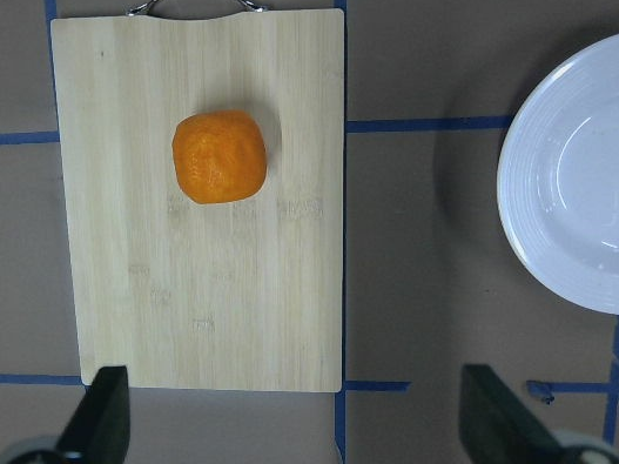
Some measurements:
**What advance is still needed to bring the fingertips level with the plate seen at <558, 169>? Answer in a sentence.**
The forward distance from the fingertips along the tool axis to the plate seen at <558, 169> is 287 millimeters.

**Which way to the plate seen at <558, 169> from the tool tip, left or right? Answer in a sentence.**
To reach the plate seen at <558, 169>, the hand has to go right.

